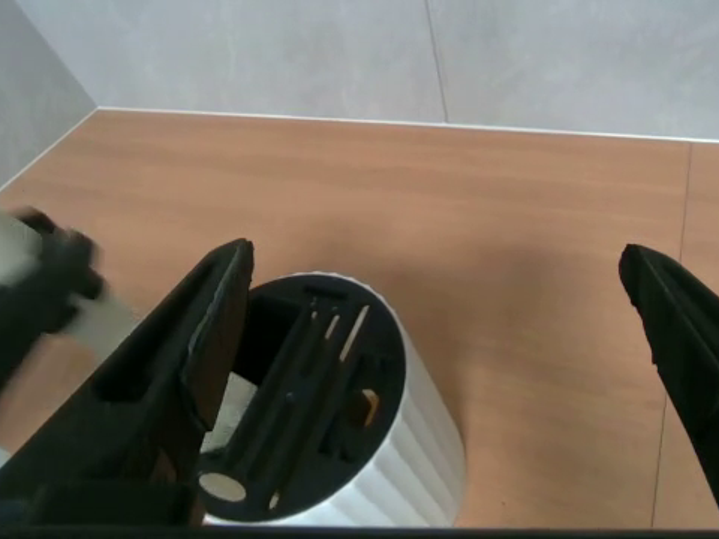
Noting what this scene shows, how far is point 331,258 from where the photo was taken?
2.136 ft

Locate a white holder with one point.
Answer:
(414, 434)

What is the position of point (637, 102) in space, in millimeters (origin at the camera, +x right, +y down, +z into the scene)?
(333, -201, 560)

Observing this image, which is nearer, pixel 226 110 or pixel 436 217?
pixel 436 217

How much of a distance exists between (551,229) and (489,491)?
0.32 metres

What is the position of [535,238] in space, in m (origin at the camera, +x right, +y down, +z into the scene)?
(0.212, -0.037, 0.577)

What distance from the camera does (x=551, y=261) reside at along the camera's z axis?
1.794ft

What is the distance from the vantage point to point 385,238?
65.2cm

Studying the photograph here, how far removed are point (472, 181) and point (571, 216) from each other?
5.44 inches

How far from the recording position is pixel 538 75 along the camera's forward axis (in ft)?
1.94

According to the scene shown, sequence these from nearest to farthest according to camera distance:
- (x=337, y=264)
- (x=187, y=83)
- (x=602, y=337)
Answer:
(x=602, y=337)
(x=337, y=264)
(x=187, y=83)

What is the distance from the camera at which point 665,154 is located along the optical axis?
57.4cm

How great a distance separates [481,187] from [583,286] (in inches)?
7.90

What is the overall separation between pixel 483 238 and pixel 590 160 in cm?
17.5

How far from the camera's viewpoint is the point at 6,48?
91.7 cm

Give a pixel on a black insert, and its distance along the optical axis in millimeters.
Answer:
(294,381), 280 millimeters

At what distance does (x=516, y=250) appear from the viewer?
0.57 metres

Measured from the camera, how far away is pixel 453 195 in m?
0.66

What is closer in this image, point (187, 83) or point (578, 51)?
point (578, 51)
